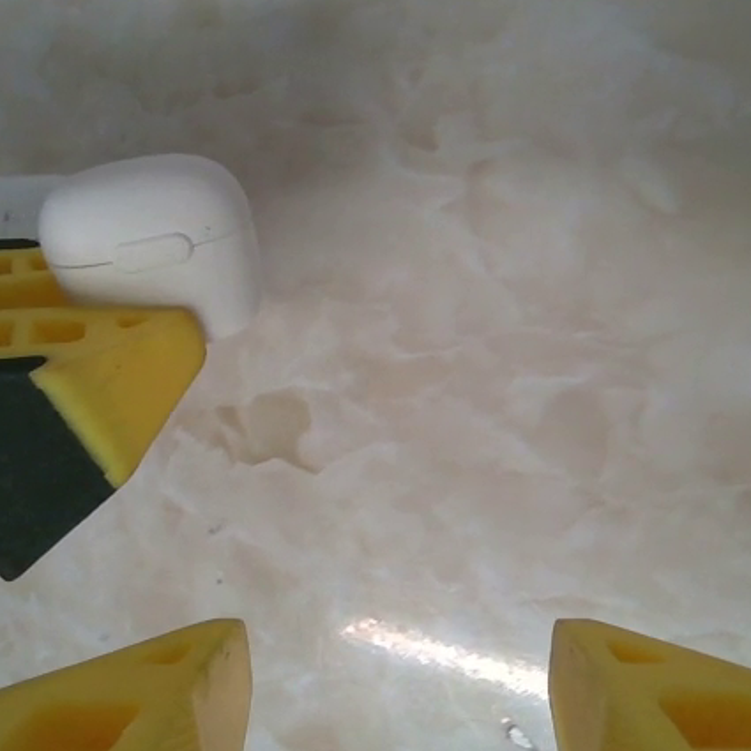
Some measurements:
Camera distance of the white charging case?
14.6 centimeters

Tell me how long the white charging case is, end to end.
4.5 centimeters

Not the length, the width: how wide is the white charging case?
3.1 centimeters

